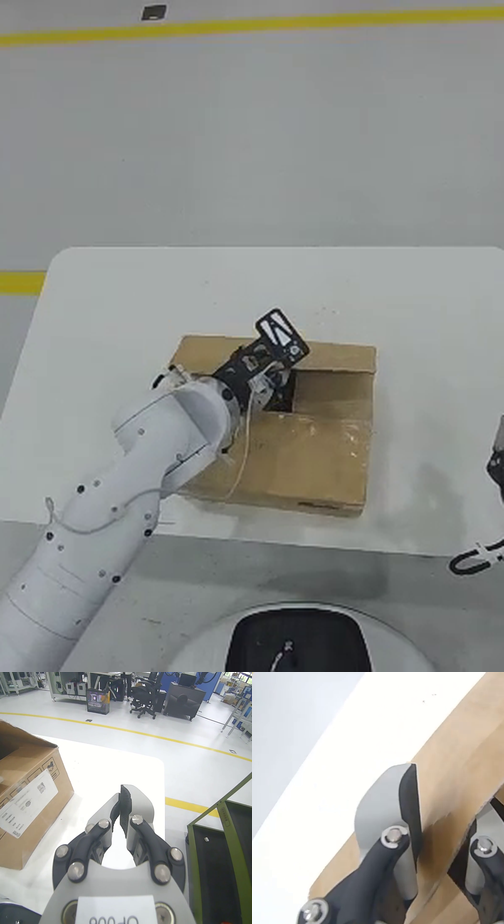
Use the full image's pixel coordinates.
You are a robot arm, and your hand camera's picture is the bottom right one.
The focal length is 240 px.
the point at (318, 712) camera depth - 151.4 centimeters
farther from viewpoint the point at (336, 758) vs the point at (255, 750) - The point at (255, 750)
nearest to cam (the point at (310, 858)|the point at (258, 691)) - The point at (310, 858)
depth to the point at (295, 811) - 52.9 centimeters
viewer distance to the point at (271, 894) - 55.1 centimeters
